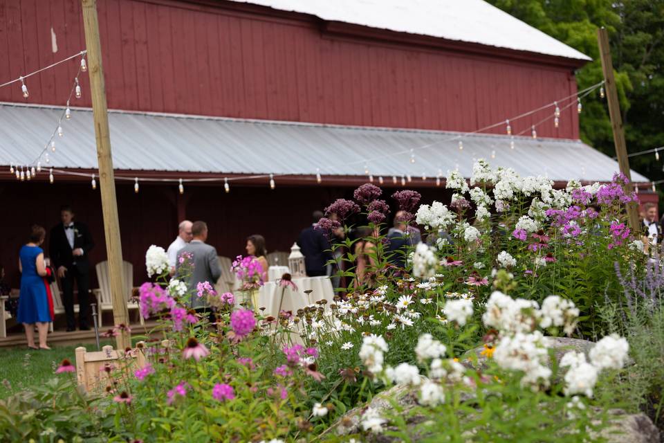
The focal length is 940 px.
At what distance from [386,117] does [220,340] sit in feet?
51.4

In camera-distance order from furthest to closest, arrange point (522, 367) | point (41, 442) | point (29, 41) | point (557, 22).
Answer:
point (557, 22) > point (29, 41) > point (41, 442) > point (522, 367)

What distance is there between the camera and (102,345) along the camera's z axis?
12555mm

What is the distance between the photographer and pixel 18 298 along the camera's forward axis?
570 inches

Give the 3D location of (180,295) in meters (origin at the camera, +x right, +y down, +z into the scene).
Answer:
(-0.78, 0.38, 4.86)

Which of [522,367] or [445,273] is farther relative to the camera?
[445,273]

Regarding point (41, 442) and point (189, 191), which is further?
point (189, 191)

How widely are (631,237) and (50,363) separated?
658 cm

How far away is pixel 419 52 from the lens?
71.2ft

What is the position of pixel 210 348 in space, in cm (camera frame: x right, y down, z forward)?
(-79, 83, 614)

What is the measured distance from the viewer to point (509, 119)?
23562 millimetres

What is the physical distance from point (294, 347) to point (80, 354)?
2990mm

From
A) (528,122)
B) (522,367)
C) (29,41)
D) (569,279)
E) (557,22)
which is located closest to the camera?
(522,367)

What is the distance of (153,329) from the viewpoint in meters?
5.68

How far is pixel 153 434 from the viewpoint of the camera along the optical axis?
4.98m

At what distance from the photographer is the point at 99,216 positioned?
54.1 feet

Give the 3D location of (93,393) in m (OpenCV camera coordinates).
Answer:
(-1.63, 1.17, 6.44)

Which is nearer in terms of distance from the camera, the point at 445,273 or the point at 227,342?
the point at 227,342

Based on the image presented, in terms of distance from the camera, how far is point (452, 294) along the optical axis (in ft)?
20.6

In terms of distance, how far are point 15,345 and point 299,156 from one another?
6480 millimetres

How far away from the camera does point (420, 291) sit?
666cm

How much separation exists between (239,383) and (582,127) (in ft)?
97.2

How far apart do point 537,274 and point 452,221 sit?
0.74 metres
